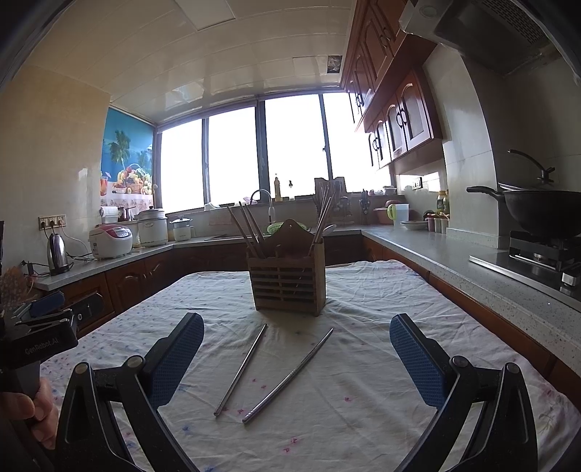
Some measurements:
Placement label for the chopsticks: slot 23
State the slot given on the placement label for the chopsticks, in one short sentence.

The chopsticks should go in slot 23.

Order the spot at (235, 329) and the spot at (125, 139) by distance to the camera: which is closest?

the spot at (235, 329)

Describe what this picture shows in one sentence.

A kitchen with wooden cabinets and a long counter surrounds a cloth-covered table holding a slatted container and two chopsticks, with black gripper fingers in the foreground.

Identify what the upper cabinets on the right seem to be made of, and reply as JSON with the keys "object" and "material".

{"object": "upper cabinets", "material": "wood"}

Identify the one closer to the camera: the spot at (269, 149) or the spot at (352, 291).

the spot at (352, 291)

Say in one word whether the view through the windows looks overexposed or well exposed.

Overexposed

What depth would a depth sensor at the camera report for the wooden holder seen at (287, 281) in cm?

40.8 cm

